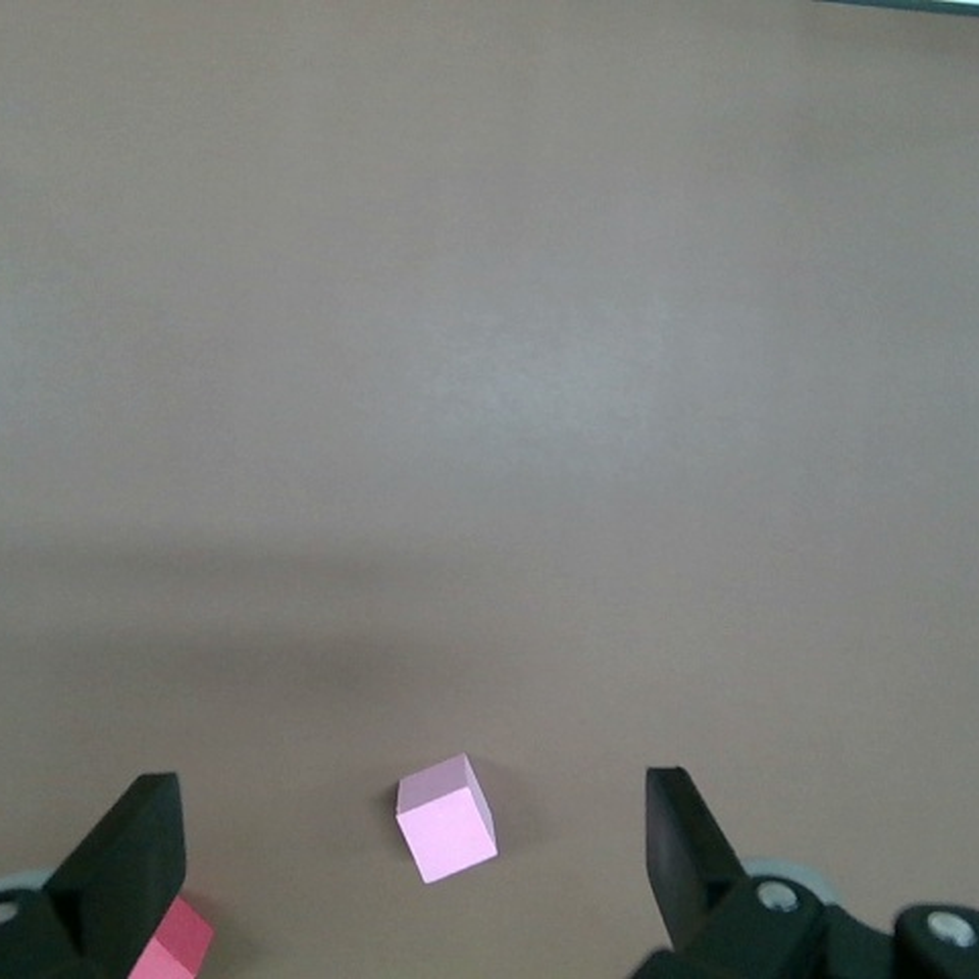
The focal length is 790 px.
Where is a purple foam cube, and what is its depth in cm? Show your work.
Position in the image: (443, 810)
Edges: (425, 771), (465, 867)
Size in the image = √((465 - 425)² + (867 - 771)²) = 104 px
True size ≈ 7.8 cm
Depth = focal length × true size / size in the image = 790 × 7.8 / 104 = 59.2 cm
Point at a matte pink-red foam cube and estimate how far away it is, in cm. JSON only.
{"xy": [180, 949], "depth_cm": 60.7}
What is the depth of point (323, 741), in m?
0.647
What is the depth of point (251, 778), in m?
0.646
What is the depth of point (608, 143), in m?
0.630
